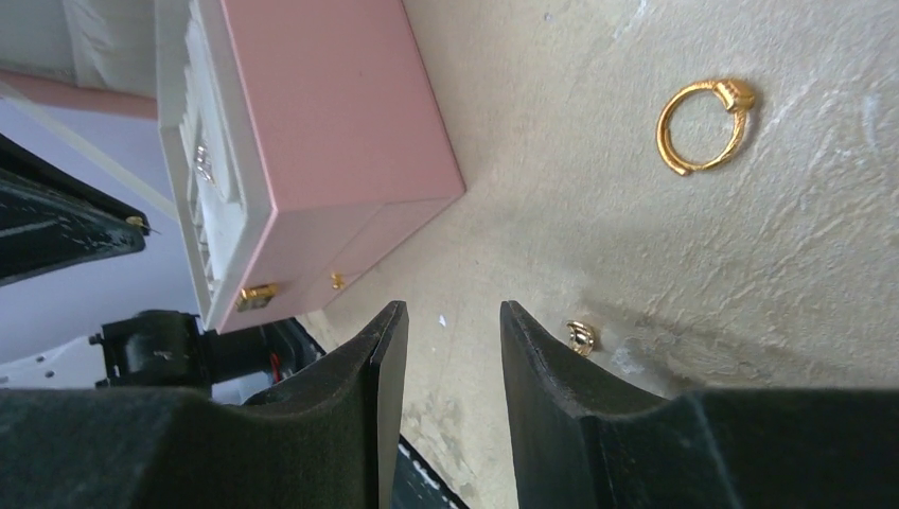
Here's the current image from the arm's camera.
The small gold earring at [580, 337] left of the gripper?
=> no
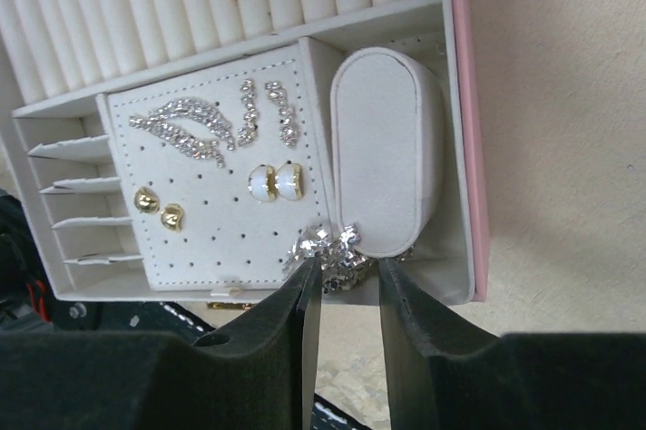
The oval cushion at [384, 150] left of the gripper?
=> no
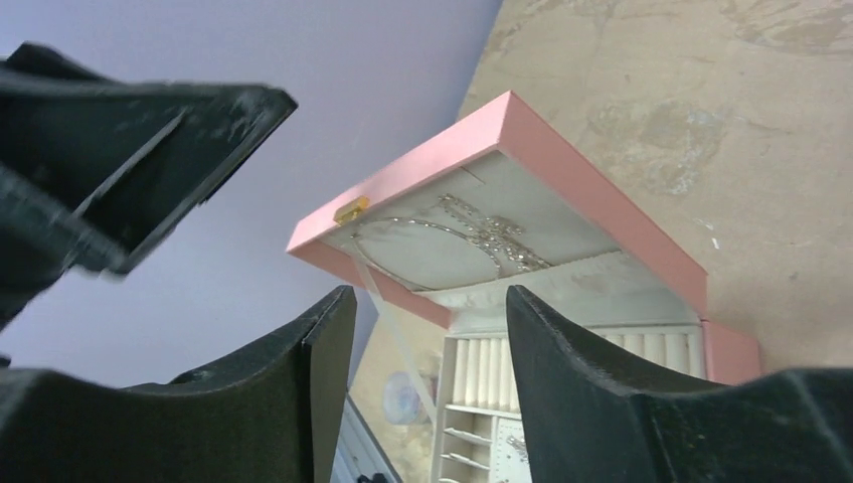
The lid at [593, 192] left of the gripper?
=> no
